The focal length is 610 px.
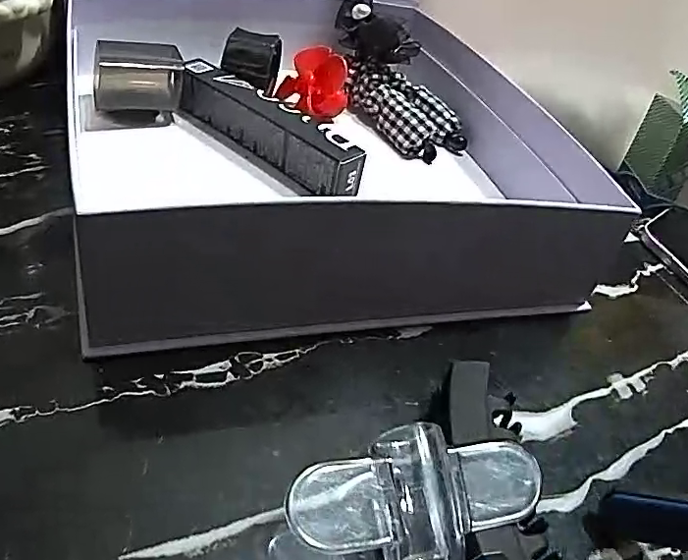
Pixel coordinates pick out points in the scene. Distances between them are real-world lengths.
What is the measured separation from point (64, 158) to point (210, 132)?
2.98 inches

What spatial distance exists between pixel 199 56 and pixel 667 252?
30.5 centimetres

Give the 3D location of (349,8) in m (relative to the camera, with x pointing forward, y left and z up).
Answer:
(0.344, -0.011, 0.166)

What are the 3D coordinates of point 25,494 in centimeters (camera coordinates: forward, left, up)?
(14.5, 8.9, -6.0)

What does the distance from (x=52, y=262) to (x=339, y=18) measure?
0.24 meters

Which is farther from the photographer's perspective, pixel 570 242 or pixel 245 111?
pixel 245 111

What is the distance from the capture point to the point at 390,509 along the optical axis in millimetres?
151

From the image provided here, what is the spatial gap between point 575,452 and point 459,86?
227 millimetres

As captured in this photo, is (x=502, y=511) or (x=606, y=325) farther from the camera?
(x=606, y=325)

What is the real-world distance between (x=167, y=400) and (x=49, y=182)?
134 millimetres

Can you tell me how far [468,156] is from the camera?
0.35 m

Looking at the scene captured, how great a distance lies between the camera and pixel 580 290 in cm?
26.2

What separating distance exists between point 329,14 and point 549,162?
6.65 inches

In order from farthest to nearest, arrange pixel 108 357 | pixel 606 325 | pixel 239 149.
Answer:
pixel 239 149
pixel 606 325
pixel 108 357

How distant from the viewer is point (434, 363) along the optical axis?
223mm

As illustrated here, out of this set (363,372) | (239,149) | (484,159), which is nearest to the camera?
(363,372)

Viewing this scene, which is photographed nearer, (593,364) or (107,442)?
(107,442)

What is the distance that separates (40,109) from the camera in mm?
300

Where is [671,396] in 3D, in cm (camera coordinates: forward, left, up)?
(25.0, -15.7, -4.6)

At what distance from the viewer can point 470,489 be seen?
162 mm

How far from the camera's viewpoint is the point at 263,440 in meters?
0.18

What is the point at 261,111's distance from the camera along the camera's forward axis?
27.6 cm

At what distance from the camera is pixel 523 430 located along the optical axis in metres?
0.21
